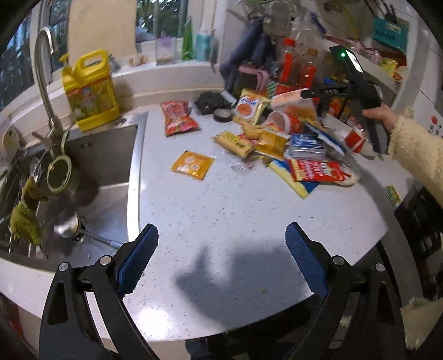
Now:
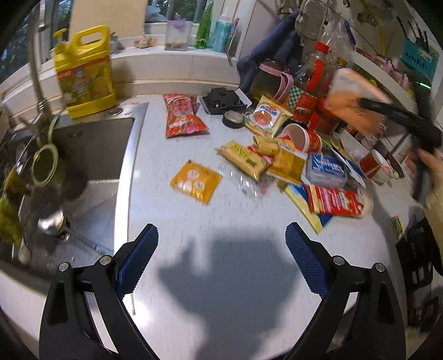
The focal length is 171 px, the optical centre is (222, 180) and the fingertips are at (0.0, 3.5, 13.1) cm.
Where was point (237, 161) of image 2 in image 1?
[228, 145]
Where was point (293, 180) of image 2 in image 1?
[276, 156]
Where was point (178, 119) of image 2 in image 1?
[174, 121]
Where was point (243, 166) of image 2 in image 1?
[233, 149]
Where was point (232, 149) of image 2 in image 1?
[224, 136]
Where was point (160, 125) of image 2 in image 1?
[160, 128]
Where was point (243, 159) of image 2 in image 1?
[233, 143]
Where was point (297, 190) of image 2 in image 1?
[280, 164]
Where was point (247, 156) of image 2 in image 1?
[236, 141]
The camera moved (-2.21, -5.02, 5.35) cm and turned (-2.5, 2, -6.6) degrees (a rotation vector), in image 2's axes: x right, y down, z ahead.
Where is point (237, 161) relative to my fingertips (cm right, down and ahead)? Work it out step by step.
In image 1: (228, 145)
Lens distortion: small
Corrected for the turn = (228, 145) rotated by (2.5, -2, 6.6) degrees = (227, 138)
Disparity in y = 138 - 161 = -23 px
Pixels from centre = 138 - 180 = -42 px
Depth = (focal length * move down - pixels from centre * move ahead) / disparity = (171 * (-5.02) - (-42) * 5.35) / (-23) = (-858.42 - (-224.7)) / (-23) = -633.72 / (-23) = 27.6 cm
Right of the camera = (x - centre x) * depth / focal length = (237 - 222) * 27.6 / 171 = 2.4 cm
Down from the camera = (y - centre y) * depth / focal length = (161 - 180) * 27.6 / 171 = -3.1 cm
Offset = (right, down, depth) - fingertips = (2.4, -3.1, 27.6) - (0.0, 3.5, 13.1) = (2.4, -6.6, 14.5) cm
Between the fingers? no
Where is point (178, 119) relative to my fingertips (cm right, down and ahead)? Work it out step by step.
In image 1: (174, 121)
Lens distortion: too large to triangulate
Depth ~ 30.5 cm
Right of the camera ~ -8.4 cm
Down from the camera ~ -11.7 cm
Offset = (right, down, depth) - fingertips = (-8.4, -11.7, 30.5) - (0.0, 3.5, 13.1) = (-8.4, -15.2, 17.4) cm
Between the fingers? no
